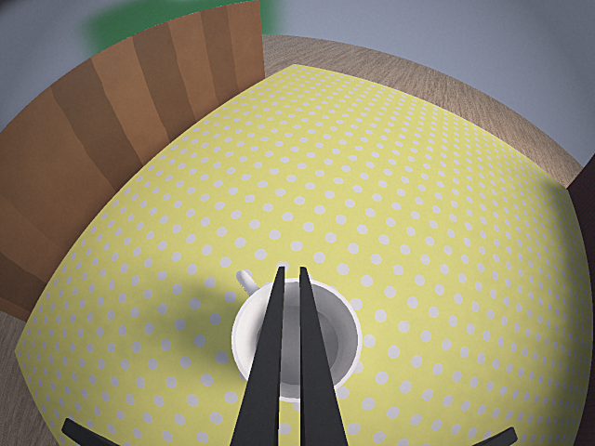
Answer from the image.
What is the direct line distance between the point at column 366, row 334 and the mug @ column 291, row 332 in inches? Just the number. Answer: 3.2
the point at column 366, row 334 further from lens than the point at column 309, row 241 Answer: no
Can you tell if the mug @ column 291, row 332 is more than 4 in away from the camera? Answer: yes
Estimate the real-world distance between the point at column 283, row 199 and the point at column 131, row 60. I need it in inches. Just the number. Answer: 17.9
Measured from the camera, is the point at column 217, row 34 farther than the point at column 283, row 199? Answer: yes
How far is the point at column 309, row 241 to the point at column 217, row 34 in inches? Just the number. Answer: 24.3
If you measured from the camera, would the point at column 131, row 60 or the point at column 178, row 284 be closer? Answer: point at column 178, row 284
